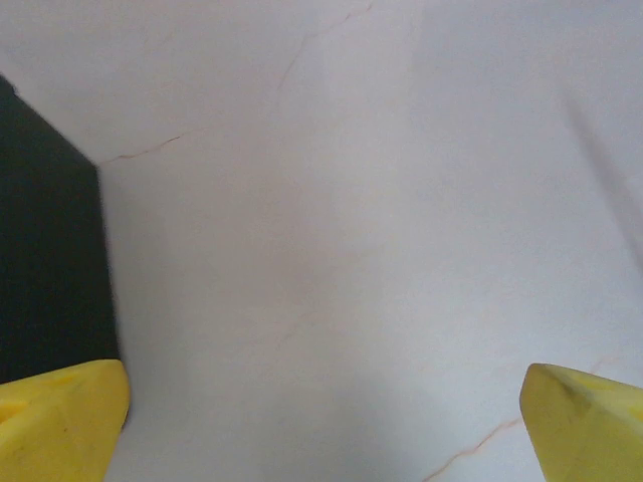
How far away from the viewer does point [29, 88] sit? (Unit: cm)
Roughly 29.5 cm.
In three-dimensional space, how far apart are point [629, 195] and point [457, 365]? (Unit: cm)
Roughly 13.9 cm.
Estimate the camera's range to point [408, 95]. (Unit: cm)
Roughly 25.8 cm.
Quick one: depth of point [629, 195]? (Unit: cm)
Roughly 21.8 cm.
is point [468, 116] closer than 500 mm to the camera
Yep.
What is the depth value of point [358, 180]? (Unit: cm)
Roughly 23.8 cm.
